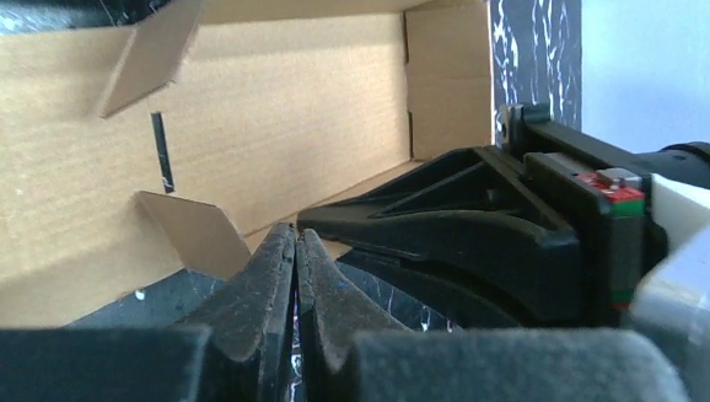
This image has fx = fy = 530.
**Question:** I'd like the distance from the camera to point [192, 85].
**Answer:** Approx. 19.5 cm

**Question:** From this vantage point, how far off is point [451, 207]?
**Answer:** Approx. 20.5 cm

**Question:** Checking: how far is point [42, 280] from my camera right now?
**Answer:** Approx. 15.6 cm

**Question:** which is nearer, point [377, 154] or point [286, 110]
**Answer:** Point [286, 110]

**Question:** Judging by depth only, is point [257, 215] nearer to the viewer than point [623, 78]?
**Answer:** Yes

**Question:** What's the straight distance from point [192, 85] over to point [286, 110]?
**Answer:** Approx. 5.2 cm

**Question:** Give me the direct distance from point [42, 280] to point [623, 78].
**Answer:** Approx. 65.7 cm

